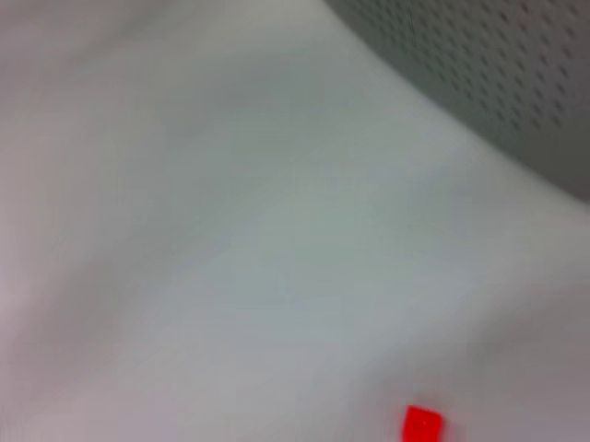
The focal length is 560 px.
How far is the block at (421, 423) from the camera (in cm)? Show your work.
Real span ≈ 1.7 cm
Edges: (404, 423), (442, 423)
Span in pixels = 442 - 404 = 38 px
Depth = focal length × real span / span in pixels = 560 × 1.7 / 38 = 25.1 cm
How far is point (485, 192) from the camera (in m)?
0.29
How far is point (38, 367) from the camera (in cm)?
32.4
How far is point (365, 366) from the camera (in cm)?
27.0
